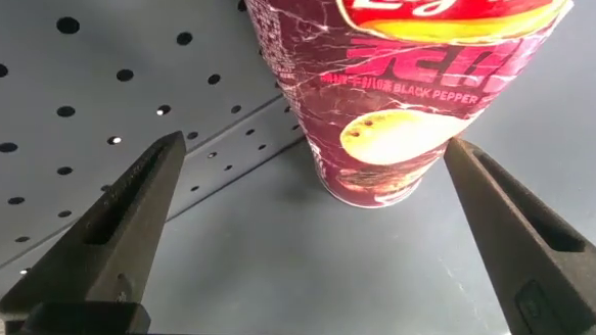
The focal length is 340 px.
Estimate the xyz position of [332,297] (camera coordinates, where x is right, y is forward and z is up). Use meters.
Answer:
(0.020, 0.195, -0.076)

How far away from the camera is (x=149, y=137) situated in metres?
0.156

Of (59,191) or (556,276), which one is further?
(59,191)

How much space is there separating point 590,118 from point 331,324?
0.652ft

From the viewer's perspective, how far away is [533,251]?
0.262 ft

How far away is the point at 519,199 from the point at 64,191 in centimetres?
18.7

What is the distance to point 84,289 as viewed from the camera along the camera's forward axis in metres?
0.066

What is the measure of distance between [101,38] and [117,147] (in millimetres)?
58

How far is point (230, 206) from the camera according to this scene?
22.4 centimetres

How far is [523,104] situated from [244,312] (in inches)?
8.57

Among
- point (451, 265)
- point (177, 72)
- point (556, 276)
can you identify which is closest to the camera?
point (556, 276)

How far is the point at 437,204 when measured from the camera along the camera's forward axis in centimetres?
20.1

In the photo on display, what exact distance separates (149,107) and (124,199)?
0.214 ft

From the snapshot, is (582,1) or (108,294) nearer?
(108,294)

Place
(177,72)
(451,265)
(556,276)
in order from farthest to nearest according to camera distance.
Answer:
(451,265) > (177,72) > (556,276)

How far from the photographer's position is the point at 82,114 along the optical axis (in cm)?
12.8

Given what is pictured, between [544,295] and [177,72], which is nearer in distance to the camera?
[544,295]

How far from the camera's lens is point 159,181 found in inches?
4.02

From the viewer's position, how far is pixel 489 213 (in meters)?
0.098

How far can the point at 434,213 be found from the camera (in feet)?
0.653

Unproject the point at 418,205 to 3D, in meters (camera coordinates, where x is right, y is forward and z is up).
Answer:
(0.073, 0.202, -0.023)

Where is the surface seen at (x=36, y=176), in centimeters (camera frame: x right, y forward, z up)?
(-11.5, 14.2, -0.4)

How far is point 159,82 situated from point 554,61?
24.4cm
